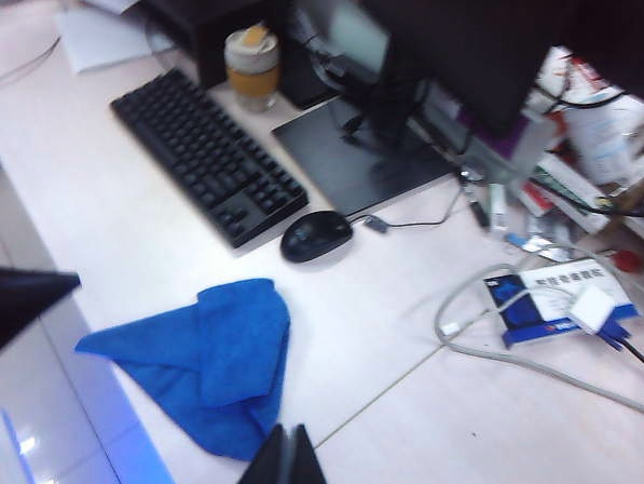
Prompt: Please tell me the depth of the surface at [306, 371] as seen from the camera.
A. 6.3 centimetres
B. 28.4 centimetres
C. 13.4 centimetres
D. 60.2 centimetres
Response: D.

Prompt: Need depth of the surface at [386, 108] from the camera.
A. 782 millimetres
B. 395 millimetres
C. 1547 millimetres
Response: A.

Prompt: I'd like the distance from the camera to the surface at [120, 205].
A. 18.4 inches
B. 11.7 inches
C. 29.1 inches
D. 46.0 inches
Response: C.

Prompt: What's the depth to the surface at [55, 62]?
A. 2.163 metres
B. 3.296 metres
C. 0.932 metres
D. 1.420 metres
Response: C.

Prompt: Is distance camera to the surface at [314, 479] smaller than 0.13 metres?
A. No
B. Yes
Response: B.

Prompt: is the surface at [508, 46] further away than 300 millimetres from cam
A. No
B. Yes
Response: B.

